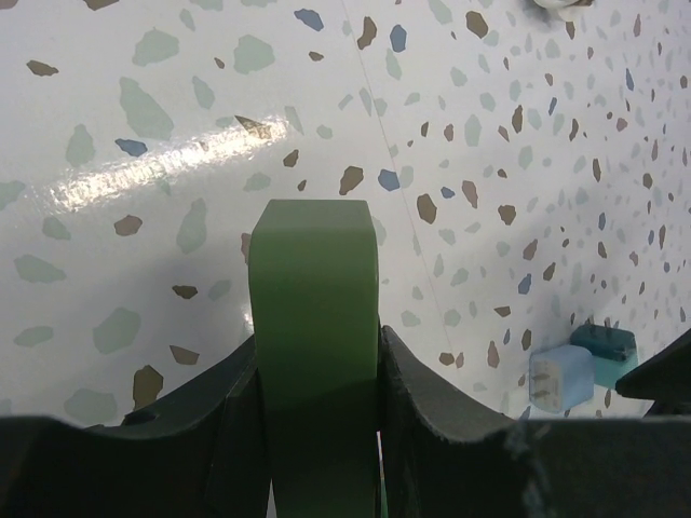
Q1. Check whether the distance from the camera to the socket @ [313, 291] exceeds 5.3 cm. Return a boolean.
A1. True

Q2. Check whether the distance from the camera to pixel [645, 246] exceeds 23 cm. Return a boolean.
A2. True

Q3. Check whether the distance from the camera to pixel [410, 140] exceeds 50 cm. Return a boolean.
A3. False

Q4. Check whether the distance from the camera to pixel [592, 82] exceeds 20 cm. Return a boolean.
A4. True

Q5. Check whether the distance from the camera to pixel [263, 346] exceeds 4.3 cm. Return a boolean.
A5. True

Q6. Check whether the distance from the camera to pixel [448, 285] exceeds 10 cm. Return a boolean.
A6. True

